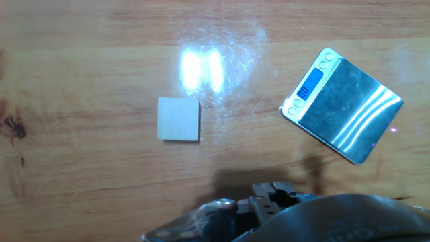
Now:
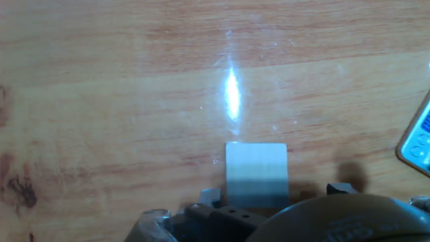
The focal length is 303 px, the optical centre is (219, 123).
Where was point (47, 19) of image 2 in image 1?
out of view
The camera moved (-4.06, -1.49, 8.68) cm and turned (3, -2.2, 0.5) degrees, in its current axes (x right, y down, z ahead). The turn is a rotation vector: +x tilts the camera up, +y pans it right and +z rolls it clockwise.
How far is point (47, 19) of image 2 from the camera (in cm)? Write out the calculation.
Match in image 1: out of view, so can't triangulate
Estimated depth ~ 30.5 cm
